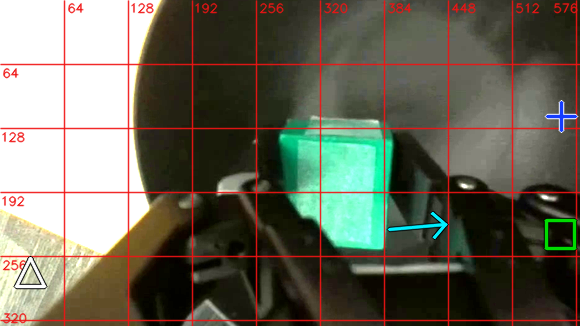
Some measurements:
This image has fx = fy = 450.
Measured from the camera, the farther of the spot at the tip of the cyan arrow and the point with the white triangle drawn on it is the point with the white triangle drawn on it.
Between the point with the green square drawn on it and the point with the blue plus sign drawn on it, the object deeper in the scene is the point with the blue plus sign drawn on it.
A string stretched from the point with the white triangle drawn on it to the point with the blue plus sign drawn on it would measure 192 cm.
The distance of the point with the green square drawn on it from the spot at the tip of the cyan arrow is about 3 cm.
